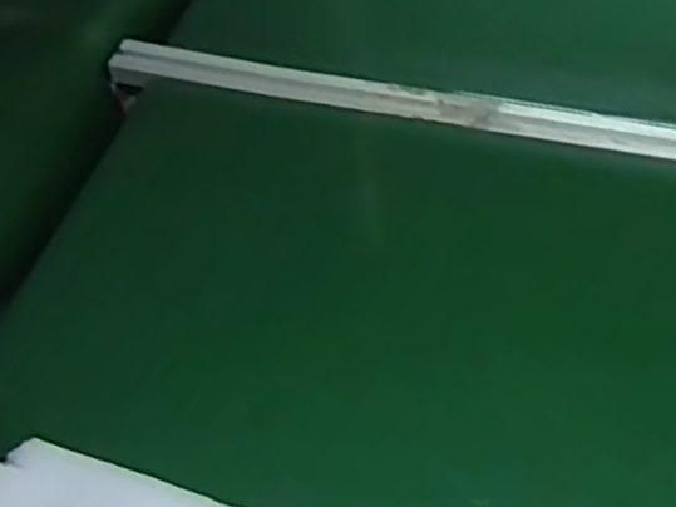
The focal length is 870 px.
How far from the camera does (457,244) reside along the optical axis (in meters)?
0.799

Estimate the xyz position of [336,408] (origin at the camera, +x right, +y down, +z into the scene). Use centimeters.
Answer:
(0.3, 14.5, 79.5)

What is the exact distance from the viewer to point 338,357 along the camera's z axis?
2.618 feet

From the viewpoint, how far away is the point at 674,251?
770 millimetres

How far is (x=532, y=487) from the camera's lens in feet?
2.591

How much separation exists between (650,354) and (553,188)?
0.180 metres

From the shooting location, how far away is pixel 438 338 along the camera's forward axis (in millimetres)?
808

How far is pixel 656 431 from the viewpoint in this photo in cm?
76.3

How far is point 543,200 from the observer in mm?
791

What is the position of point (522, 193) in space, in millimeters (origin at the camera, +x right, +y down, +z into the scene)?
(173, -52, 791)

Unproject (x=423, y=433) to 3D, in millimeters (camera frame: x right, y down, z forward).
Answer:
(84, 172, 805)

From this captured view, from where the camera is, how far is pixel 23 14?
910mm

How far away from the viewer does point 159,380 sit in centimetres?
73.9
